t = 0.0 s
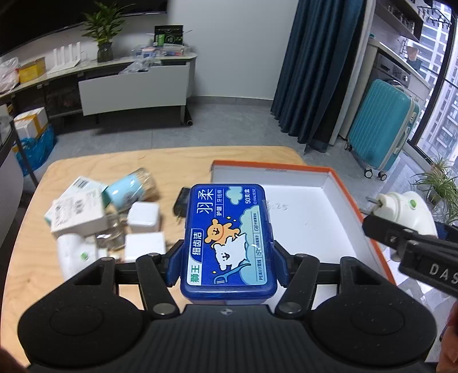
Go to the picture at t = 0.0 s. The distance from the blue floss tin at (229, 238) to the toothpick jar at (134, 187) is 209 millimetres.
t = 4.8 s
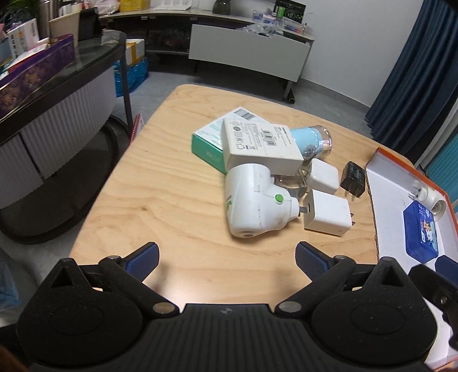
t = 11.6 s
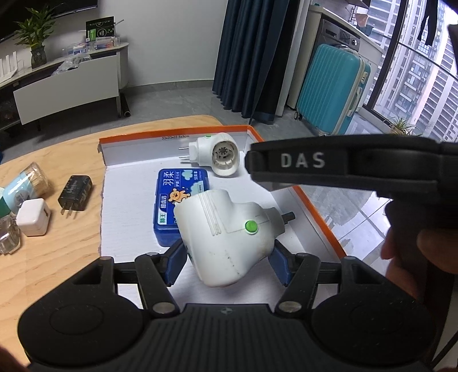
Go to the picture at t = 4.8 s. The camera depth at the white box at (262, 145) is 206 millimetres.
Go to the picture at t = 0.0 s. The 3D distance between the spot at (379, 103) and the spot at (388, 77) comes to 454 millimetres.
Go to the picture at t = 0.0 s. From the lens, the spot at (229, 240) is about 134 millimetres away.
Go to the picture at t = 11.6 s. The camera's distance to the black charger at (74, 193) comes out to 216 millimetres.
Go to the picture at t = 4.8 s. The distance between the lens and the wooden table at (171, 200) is 216 millimetres.
